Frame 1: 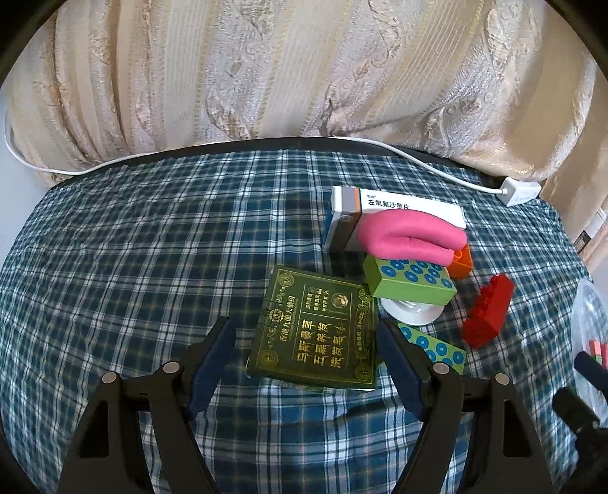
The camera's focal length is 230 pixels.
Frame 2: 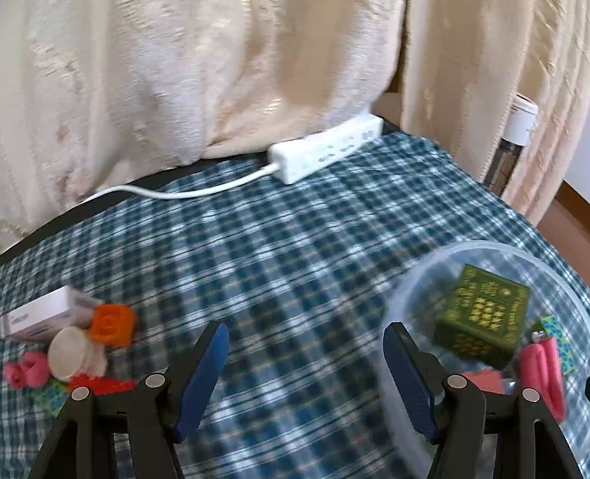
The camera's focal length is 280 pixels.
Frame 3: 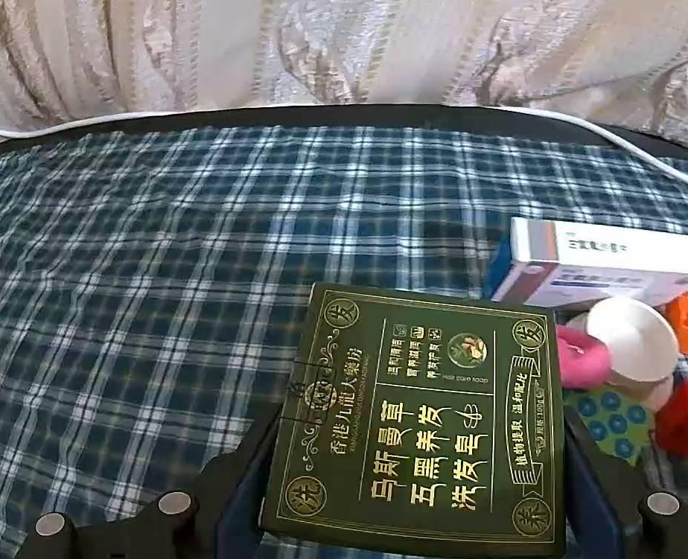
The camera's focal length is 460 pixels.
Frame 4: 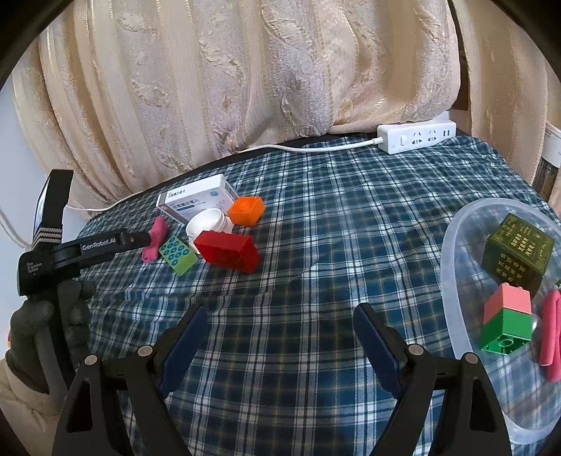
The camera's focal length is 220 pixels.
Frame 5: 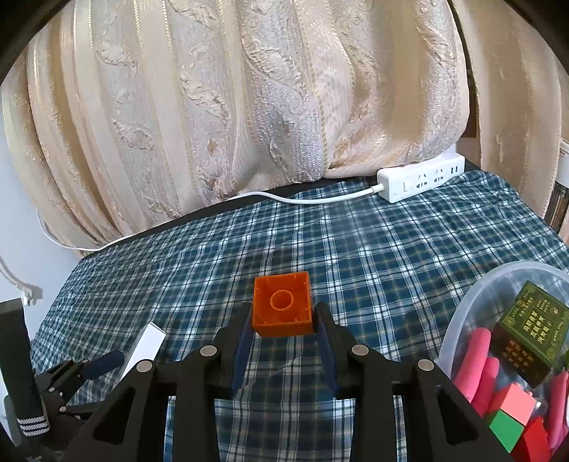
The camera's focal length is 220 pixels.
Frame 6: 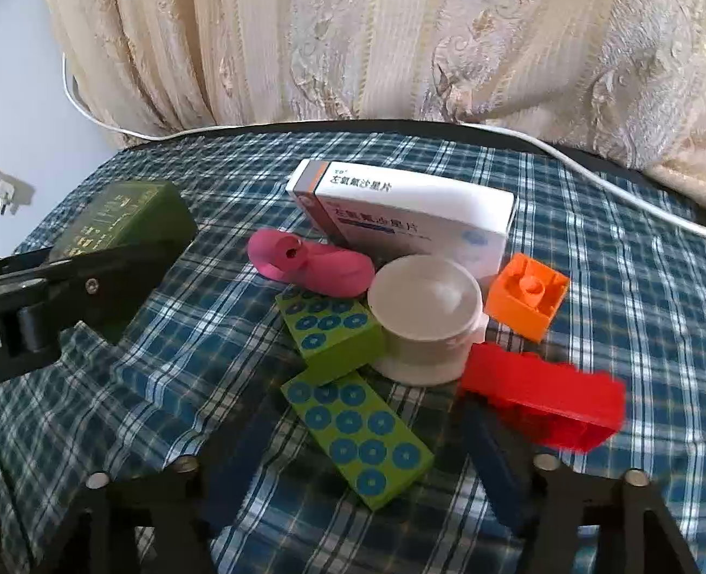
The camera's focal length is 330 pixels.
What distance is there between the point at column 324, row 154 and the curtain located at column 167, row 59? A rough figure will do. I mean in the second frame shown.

roughly 22cm

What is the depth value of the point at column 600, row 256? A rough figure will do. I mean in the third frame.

roughly 17cm

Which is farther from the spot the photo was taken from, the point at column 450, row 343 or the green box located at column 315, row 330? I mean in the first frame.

the point at column 450, row 343

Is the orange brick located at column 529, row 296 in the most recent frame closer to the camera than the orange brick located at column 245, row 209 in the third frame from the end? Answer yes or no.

yes

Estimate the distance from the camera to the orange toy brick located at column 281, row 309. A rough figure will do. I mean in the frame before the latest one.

roughly 11cm

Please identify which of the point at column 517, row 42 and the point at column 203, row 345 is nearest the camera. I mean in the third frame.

the point at column 203, row 345

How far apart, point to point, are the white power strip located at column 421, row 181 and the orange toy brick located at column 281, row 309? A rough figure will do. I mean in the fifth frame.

roughly 30cm

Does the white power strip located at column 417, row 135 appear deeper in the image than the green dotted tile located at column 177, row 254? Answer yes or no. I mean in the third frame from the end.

yes

